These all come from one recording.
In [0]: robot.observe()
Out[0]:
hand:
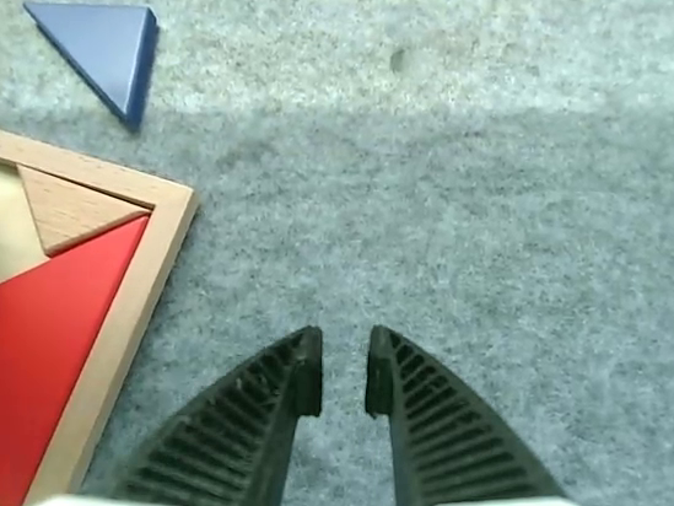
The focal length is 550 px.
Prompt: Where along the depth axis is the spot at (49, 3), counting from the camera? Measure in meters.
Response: 0.204

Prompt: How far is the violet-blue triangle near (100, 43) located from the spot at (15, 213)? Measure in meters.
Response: 0.066

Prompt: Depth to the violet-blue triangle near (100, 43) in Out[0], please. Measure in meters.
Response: 0.198

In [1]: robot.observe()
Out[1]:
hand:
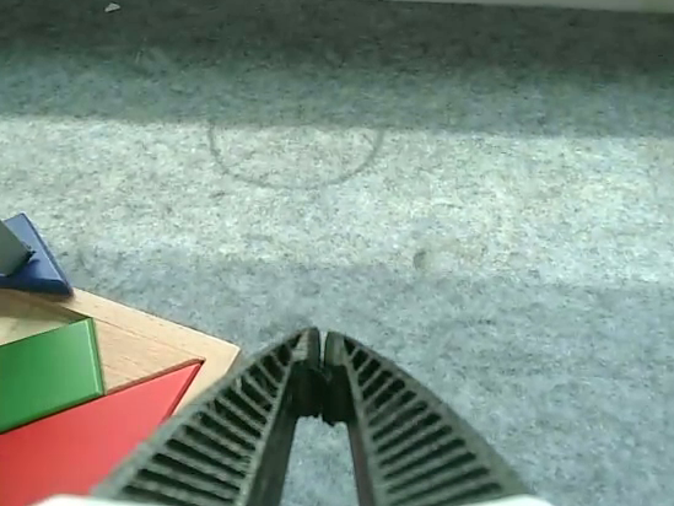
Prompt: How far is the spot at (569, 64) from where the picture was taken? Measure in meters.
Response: 0.348

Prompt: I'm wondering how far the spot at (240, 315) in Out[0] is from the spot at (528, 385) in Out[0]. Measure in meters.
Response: 0.092

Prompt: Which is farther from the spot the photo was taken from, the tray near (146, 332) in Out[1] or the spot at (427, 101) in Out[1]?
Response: spot at (427, 101) in Out[1]

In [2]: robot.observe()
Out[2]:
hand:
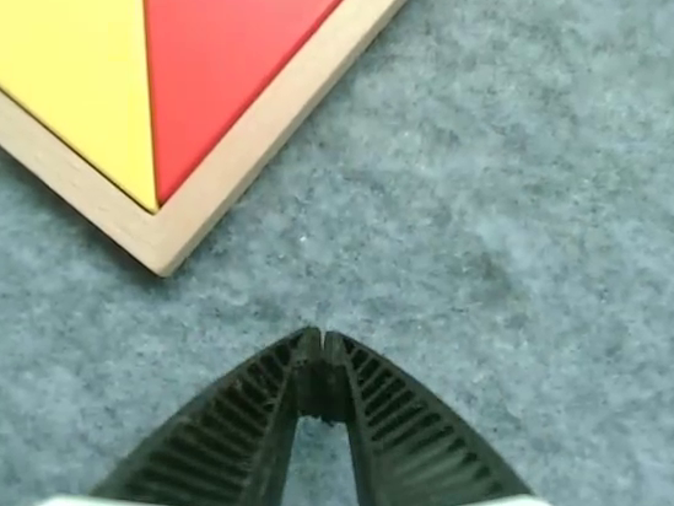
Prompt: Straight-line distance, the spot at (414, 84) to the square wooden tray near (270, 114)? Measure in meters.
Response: 0.038

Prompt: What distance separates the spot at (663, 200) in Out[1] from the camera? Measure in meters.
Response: 0.268

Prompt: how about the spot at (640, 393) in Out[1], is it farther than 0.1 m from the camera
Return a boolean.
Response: true

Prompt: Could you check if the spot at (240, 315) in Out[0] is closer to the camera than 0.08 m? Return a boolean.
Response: false

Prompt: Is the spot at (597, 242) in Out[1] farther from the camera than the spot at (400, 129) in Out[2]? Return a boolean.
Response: true

